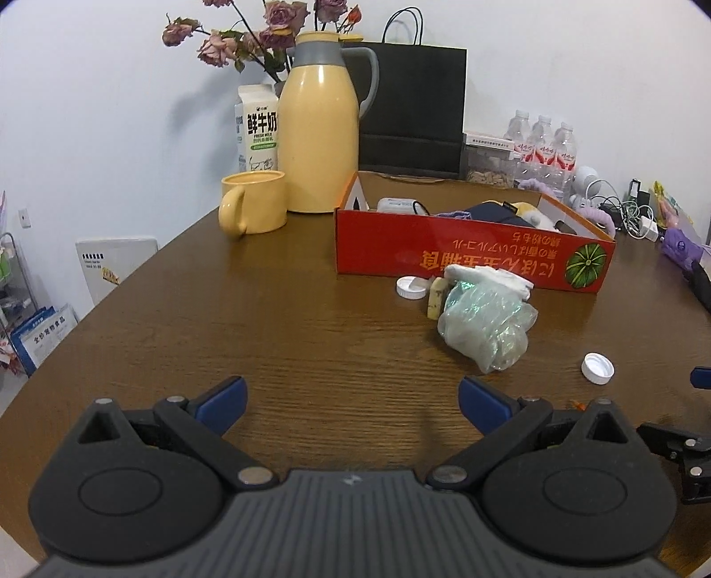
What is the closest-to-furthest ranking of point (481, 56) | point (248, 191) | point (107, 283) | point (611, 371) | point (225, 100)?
1. point (611, 371)
2. point (248, 191)
3. point (481, 56)
4. point (225, 100)
5. point (107, 283)

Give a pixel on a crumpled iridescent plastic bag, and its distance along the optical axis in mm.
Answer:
(487, 327), 205 mm

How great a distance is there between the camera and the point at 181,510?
44mm

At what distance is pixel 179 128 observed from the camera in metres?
0.698

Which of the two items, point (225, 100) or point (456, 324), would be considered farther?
point (225, 100)

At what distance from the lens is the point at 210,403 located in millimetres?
104

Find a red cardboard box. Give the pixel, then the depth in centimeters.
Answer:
(467, 256), 32.1 centimeters

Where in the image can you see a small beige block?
(437, 298)

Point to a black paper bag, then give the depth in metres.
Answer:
(413, 111), 0.566 metres

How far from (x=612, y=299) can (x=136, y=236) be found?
115.5cm

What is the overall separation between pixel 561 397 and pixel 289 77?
549 mm

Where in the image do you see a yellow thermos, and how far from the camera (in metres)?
(318, 129), 0.461 metres

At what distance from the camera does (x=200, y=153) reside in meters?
0.731

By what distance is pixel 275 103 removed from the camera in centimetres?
53.3

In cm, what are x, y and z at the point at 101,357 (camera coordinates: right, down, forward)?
(-21.3, 5.1, 21.9)

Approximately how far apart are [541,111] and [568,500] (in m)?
0.846

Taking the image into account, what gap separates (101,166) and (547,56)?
1268 mm

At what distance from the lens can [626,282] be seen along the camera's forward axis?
36.5 cm

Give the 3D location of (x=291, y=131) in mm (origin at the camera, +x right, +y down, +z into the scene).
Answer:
(-96, -258, 467)

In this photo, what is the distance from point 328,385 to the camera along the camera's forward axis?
0.706 feet

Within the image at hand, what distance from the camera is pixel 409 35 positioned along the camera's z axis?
1.833 ft

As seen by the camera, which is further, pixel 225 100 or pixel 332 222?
pixel 225 100
